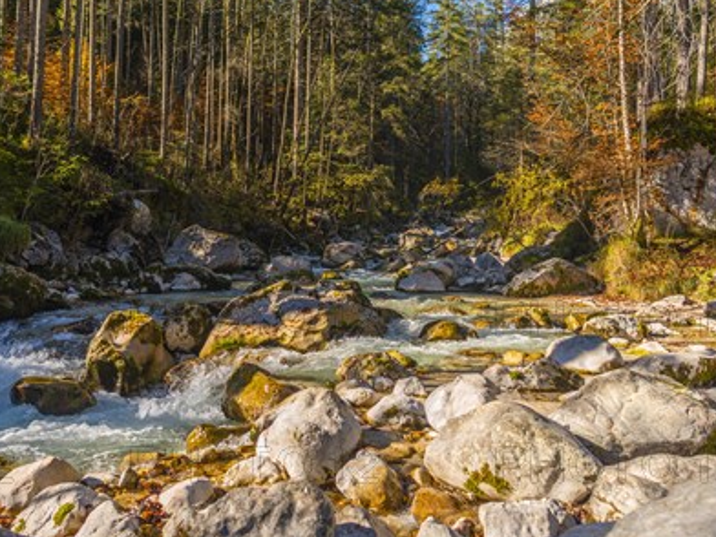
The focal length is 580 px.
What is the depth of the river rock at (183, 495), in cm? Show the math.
Edge pixels: (157, 501), (216, 487)
Actual size ≈ 38.4 cm
Size in pixels = sqrt((216 - 157)^2 + (501 - 487)^2) = 61 px
Distance = focal length * actual size / size in pixels = 580 * 38.4 / 61 = 365.1 cm
